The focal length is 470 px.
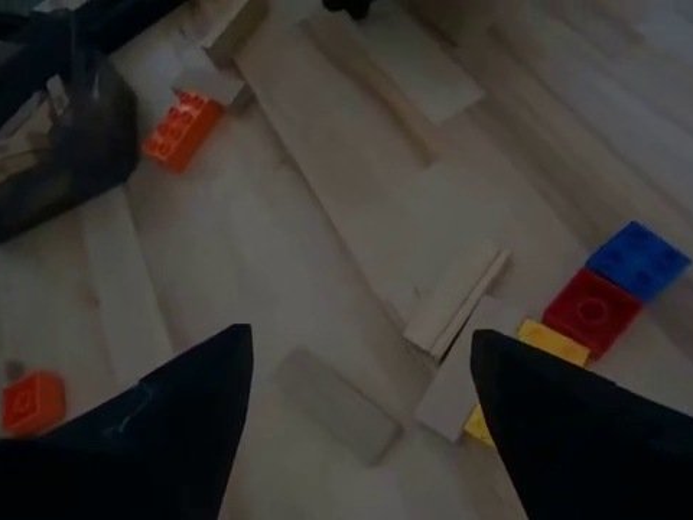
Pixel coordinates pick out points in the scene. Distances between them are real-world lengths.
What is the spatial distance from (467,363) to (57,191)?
0.356 meters

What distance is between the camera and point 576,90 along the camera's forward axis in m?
0.306

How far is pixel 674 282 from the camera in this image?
0.810ft

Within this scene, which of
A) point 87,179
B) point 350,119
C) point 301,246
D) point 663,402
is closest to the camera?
point 663,402

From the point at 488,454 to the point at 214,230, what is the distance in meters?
0.234

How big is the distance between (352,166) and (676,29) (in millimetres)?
219

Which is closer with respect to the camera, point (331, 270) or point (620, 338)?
point (620, 338)

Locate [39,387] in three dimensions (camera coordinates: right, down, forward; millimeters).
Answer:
(-210, 87, 307)

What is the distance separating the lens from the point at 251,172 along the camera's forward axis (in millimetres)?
358

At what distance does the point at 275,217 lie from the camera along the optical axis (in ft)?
1.099

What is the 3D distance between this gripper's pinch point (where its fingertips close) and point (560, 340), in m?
0.159

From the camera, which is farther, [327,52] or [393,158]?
[327,52]

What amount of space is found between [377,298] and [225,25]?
282mm

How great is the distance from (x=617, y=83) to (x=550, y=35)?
0.196 ft

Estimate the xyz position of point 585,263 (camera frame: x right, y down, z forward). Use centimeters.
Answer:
(12.0, 0.2, 24.2)

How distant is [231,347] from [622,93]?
12.09 inches

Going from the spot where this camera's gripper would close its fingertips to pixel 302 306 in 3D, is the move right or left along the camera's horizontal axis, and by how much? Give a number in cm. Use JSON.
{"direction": "left", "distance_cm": 3.3}

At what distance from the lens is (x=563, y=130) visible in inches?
11.72

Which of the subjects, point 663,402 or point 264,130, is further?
point 264,130

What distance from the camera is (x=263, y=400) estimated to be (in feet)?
0.927

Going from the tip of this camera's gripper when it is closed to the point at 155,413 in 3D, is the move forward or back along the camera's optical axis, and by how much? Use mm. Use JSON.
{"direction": "back", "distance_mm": 47}

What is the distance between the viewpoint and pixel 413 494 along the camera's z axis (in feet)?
0.788

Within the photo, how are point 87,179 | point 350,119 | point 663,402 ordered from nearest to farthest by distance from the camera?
point 663,402 → point 350,119 → point 87,179

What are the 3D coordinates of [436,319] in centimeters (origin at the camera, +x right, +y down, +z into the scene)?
(4.8, 3.3, 25.8)

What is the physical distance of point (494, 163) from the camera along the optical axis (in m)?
0.302

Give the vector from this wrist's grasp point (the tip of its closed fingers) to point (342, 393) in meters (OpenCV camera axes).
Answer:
(-0.007, 0.054, 0.147)

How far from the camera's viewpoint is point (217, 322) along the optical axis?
0.314m
